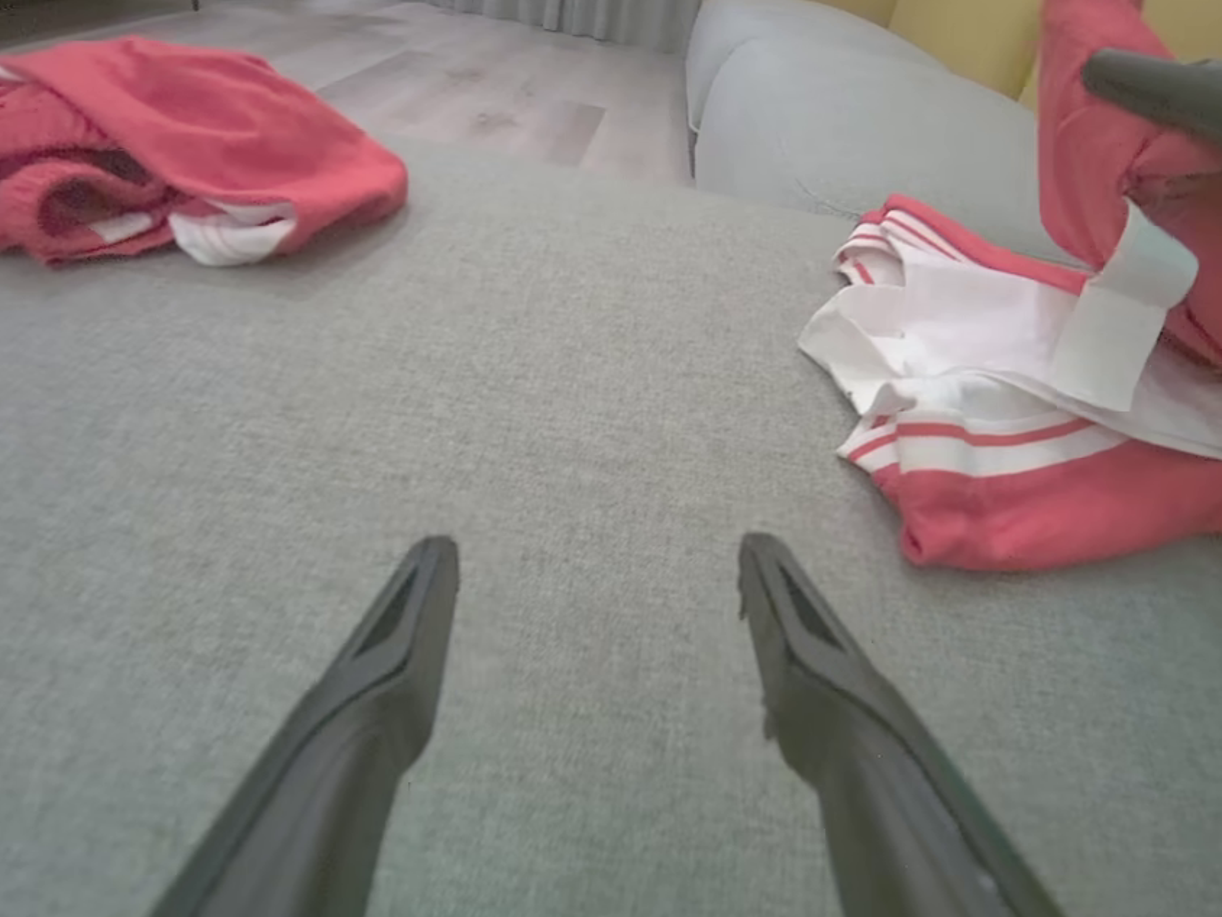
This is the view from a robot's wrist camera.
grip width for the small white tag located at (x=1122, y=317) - 2.3cm
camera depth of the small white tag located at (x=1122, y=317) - 19.5cm
